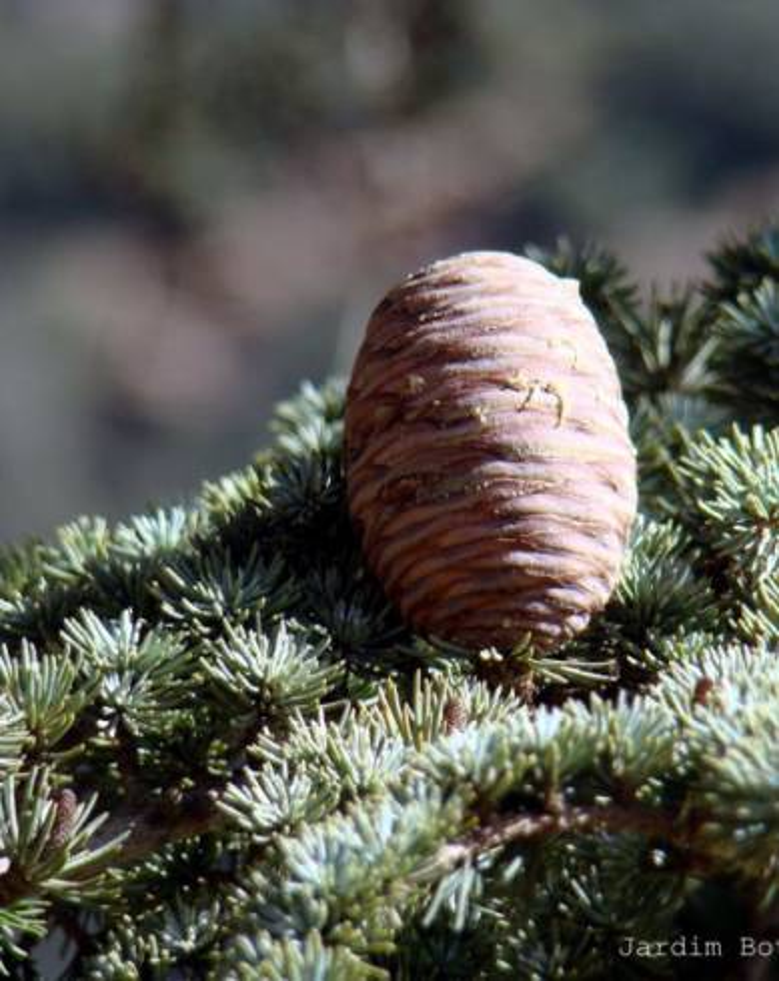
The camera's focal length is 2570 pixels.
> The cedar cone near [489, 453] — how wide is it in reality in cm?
about 5.7 cm
